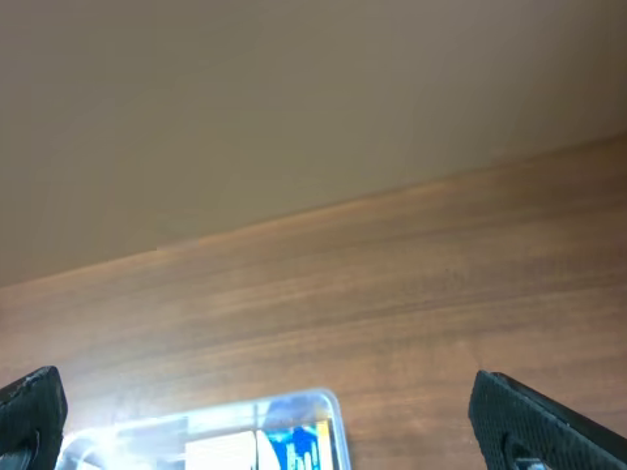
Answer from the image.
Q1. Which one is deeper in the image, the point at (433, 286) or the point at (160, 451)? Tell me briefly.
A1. The point at (433, 286) is further away.

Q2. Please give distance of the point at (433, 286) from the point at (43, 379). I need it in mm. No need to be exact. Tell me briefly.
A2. It comes to 555 mm.

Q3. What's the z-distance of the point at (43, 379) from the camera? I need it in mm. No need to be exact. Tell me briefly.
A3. I'd estimate 82 mm.

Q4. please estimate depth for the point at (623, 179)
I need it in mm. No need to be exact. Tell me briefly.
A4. 636 mm.

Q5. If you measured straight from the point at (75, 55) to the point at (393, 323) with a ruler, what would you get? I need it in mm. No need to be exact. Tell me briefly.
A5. The distance is about 535 mm.

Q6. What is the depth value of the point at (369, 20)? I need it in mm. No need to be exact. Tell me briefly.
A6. Depth: 516 mm.

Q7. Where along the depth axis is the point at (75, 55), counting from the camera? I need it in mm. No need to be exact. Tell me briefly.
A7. It's 509 mm away.

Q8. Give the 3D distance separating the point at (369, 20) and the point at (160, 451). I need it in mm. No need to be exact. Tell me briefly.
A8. ~570 mm

